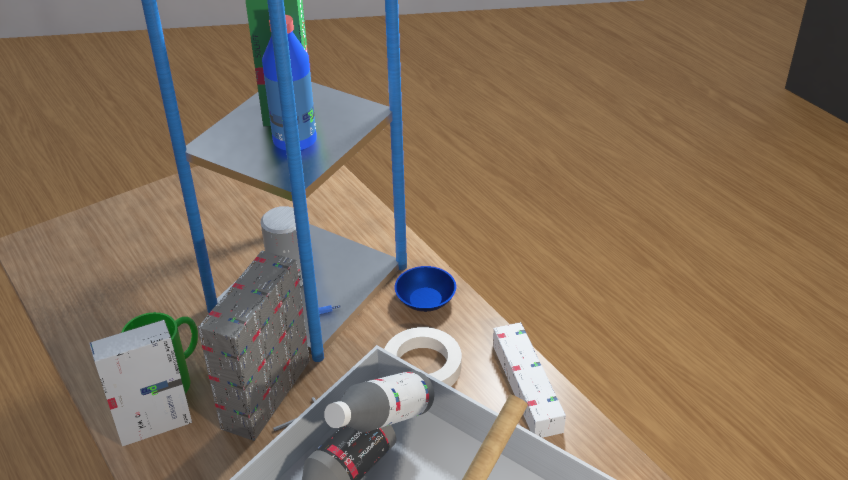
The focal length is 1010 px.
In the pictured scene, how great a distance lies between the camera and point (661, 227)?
2.855 m

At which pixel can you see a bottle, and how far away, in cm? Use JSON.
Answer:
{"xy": [382, 402], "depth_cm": 124.4}

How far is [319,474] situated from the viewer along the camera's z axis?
1.269 metres

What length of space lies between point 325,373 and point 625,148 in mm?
1902

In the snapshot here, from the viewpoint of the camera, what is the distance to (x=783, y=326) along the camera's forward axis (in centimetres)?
254.9

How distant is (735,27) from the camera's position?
12.242 ft

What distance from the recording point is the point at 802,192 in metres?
2.968

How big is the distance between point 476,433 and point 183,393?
40.3cm

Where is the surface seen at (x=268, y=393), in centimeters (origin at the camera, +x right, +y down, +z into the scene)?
(-21.5, 21.2, 139.3)

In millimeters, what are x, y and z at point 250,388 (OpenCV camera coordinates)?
(-230, 197, 1335)

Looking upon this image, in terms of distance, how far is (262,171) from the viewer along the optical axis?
53.15 inches

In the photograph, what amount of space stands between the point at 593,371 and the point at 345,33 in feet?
6.008

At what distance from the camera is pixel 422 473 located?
4.398ft

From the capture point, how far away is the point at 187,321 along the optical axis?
1.445 meters

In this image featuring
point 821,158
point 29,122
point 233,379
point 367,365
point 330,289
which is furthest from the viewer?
point 29,122

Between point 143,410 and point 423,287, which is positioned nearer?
point 143,410

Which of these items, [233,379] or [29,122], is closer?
[233,379]

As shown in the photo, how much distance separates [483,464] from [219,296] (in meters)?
0.613
